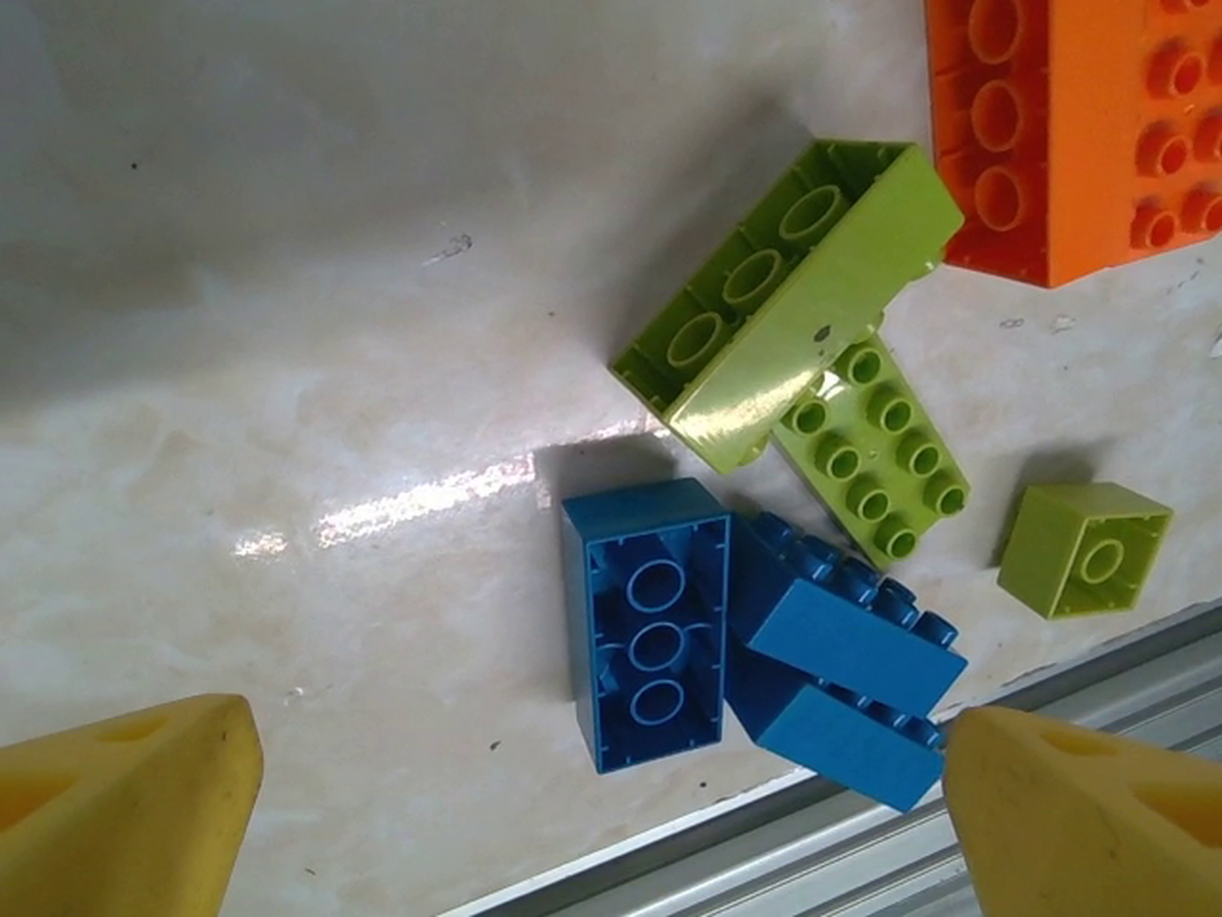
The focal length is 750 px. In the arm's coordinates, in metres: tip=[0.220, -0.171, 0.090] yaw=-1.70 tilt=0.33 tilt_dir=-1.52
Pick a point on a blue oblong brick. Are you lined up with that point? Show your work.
Blue oblong brick: at (650, 623)
Spot straight below the gripper: (488, 491)
Offset right in the image ≈ 0.030 m
Offset up in the image ≈ -0.026 m
Image right, in the arm's axes = (cos(yaw), sin(yaw)) = (cos(-1.70), sin(-1.70)) = (-0.129, -0.992)
Image up, in the arm's axes = (-sin(yaw), cos(yaw)) = (0.992, -0.129)
Move = offset right × image right + offset up × image up = 0.030 × (-0.129, -0.992) + (-0.026) × (0.992, -0.129) = (-0.030, -0.026) m
Goal = tip + move = (0.220, -0.171) + (-0.030, -0.026) = (0.190, -0.197) m
Distance to move = √((-0.030)² + (-0.026)²) = 0.040 m
Lined up (within 0.02 m)? 0.040 ≥ 0.02, so no
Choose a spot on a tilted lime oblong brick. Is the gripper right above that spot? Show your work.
Tilted lime oblong brick: at (793, 318)
Spot straight below the gripper: (488, 491)
Offset right in the image ≈ 0.049 m
Offset up in the image ≈ 0.041 m
Image right, in the arm's axes = (cos(yaw), sin(yaw)) = (cos(-1.70), sin(-1.70)) = (-0.129, -0.992)
Image up, in the arm's axes = (-sin(yaw), cos(yaw)) = (0.992, -0.129)
Move = offset right × image right + offset up × image up = 0.049 × (-0.129, -0.992) + 0.041 × (0.992, -0.129) = (0.034, -0.054) m
Goal = tip + move = (0.220, -0.171) + (0.034, -0.054) = (0.254, -0.225) m
Distance to move = √(0.034² + (-0.054)²) = 0.064 m
Lined up (within 0.02 m)? 0.064 ≥ 0.02, so no
